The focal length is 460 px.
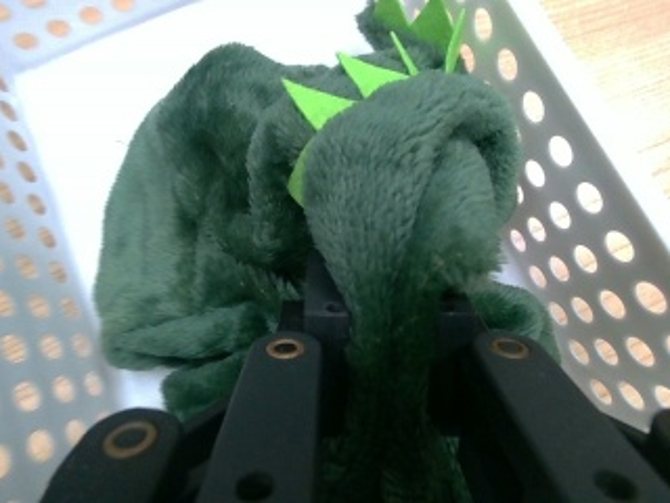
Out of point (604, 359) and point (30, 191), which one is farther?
point (30, 191)

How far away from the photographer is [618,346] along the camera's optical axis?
5.17 inches

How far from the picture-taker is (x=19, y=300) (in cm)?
13.7

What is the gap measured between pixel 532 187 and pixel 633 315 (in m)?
0.044

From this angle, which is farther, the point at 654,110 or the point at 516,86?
the point at 654,110

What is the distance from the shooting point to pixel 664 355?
0.377 ft

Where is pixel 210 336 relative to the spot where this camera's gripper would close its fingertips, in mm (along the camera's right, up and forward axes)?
(-38, -13, -2)

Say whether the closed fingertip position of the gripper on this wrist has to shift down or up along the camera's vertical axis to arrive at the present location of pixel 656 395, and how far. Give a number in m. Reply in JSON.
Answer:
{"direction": "down", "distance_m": 0.032}

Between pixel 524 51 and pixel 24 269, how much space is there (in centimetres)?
16.3

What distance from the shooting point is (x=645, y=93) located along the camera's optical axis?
0.620 ft

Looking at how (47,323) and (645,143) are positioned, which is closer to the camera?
(47,323)

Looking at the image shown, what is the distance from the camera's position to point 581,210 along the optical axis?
122 mm

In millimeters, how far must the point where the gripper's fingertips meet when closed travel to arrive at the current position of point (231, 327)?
34

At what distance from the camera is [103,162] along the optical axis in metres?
0.185

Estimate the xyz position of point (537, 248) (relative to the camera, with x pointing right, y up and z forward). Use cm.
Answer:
(6.6, 0.1, 14.9)

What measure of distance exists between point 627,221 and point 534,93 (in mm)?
39

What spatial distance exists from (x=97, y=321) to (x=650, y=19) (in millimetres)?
260

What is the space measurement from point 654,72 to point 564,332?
121 millimetres

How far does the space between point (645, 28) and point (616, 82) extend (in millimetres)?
30

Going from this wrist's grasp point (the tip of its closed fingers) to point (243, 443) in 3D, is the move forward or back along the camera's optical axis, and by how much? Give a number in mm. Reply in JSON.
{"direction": "back", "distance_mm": 61}

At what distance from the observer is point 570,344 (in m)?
0.154

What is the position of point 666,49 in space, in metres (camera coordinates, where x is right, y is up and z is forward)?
(0.139, 0.085, 0.193)

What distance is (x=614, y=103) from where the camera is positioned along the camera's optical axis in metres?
0.188

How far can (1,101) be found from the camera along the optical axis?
0.173 m

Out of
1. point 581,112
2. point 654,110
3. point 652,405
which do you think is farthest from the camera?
point 654,110

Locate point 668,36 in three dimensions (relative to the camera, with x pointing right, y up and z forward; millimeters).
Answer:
(141, 91, 194)

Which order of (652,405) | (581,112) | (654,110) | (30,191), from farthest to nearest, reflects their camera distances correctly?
(654,110), (30,191), (652,405), (581,112)
